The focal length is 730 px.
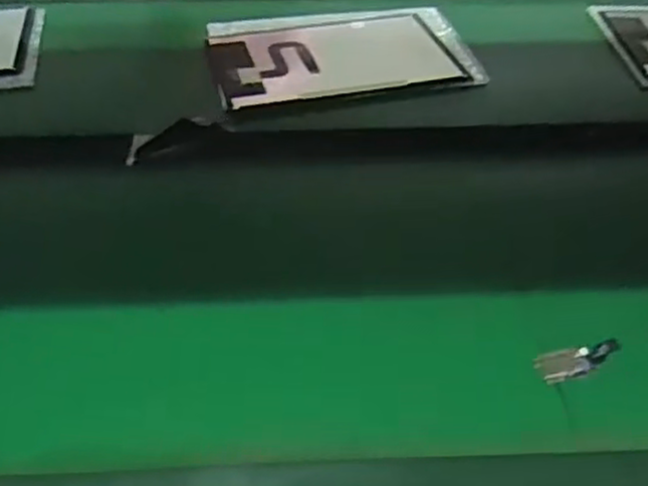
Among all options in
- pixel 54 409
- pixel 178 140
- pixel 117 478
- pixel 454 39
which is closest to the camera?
pixel 117 478

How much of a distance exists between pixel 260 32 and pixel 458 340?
0.412 m

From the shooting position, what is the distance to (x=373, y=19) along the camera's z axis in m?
0.834

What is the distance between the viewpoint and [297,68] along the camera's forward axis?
0.756 metres

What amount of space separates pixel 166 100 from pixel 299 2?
23.5cm

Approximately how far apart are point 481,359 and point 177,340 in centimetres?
25.8

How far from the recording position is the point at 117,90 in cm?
74.3

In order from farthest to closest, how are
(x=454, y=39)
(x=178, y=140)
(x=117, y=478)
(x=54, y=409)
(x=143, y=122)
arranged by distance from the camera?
(x=454, y=39) → (x=143, y=122) → (x=178, y=140) → (x=54, y=409) → (x=117, y=478)

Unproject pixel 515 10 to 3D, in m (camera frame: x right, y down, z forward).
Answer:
(0.228, -0.277, 0.875)

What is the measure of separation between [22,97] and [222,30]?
0.750 ft

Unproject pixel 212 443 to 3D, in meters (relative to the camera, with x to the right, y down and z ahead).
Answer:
(-0.095, 0.170, 0.620)

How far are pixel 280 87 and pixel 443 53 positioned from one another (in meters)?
0.175

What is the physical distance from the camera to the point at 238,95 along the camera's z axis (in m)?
0.718

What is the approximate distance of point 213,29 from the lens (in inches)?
32.33

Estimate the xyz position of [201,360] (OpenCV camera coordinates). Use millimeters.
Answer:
(-106, 102, 632)

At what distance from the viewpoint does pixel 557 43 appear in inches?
32.13

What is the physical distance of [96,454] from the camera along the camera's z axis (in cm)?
59.4

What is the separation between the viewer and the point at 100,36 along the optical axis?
815mm

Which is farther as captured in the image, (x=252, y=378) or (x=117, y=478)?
(x=252, y=378)

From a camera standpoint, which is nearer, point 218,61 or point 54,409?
point 54,409

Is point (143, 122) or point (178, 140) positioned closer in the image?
point (178, 140)

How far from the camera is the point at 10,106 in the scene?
0.749 m

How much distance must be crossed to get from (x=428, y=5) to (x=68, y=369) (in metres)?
0.580
